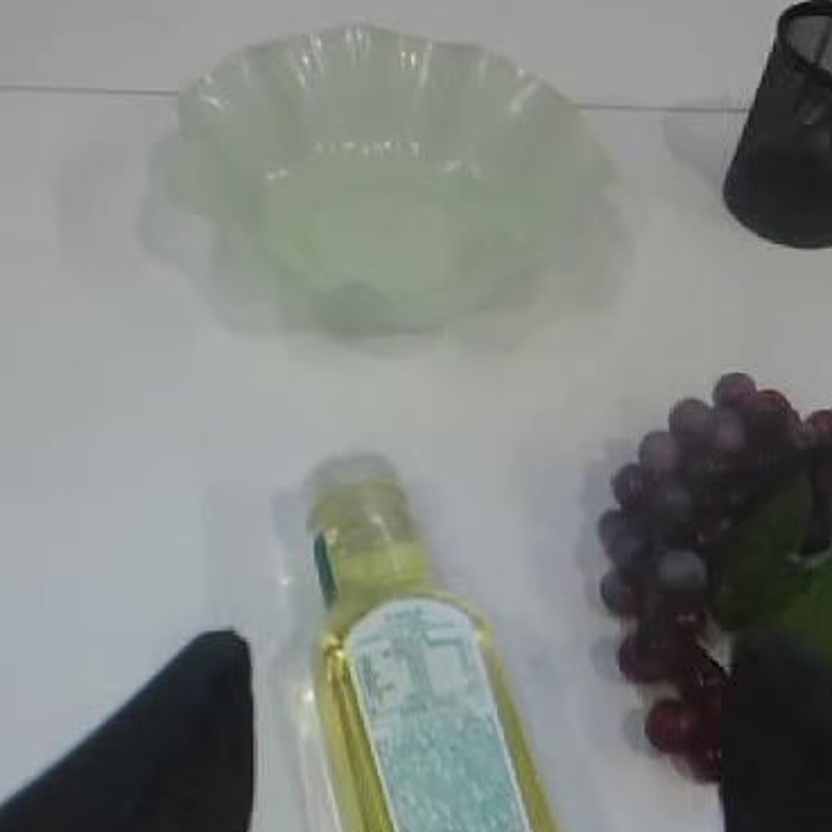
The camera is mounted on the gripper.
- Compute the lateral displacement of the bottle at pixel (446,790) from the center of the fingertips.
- Left: 0.010 m.
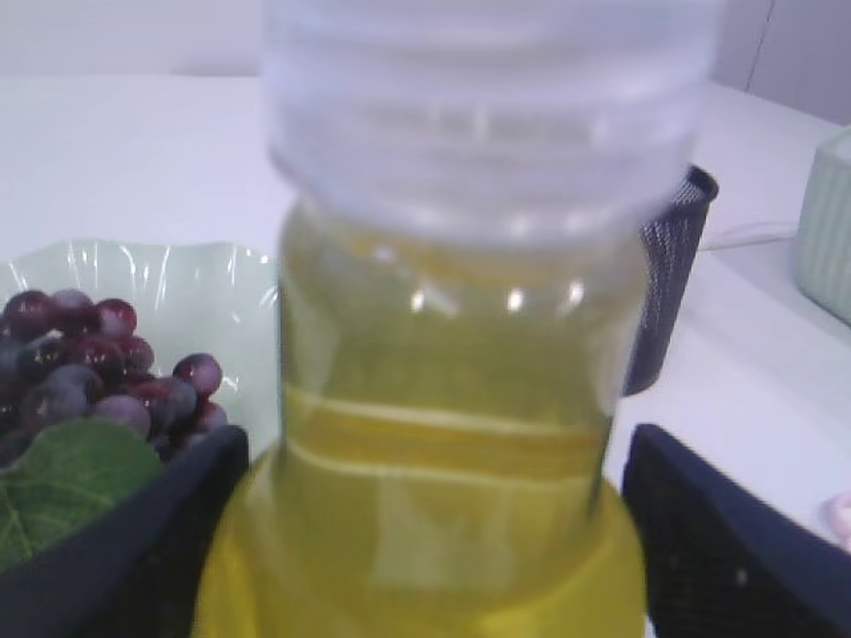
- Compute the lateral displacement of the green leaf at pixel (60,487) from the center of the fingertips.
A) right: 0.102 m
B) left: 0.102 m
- B)
